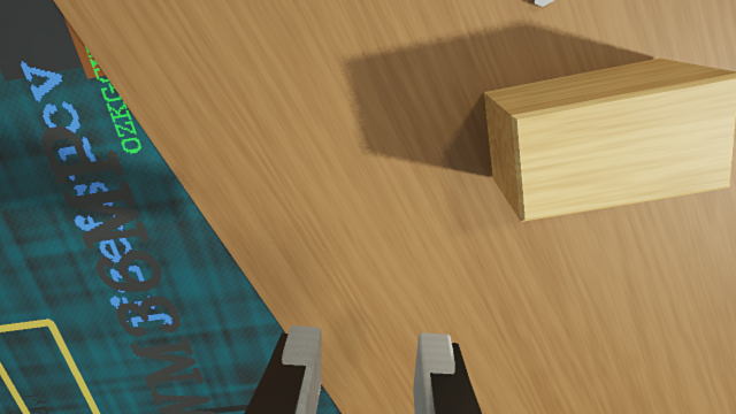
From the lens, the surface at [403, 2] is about 13 centimetres away.
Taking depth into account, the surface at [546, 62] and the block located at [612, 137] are 4 centimetres apart.
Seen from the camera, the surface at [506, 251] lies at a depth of 15 centimetres.
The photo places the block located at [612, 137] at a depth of 10 centimetres.
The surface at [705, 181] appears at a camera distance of 11 centimetres.
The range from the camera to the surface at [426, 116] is 14 centimetres.
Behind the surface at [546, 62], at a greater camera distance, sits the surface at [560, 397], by 4 centimetres.
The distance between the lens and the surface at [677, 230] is 15 centimetres.
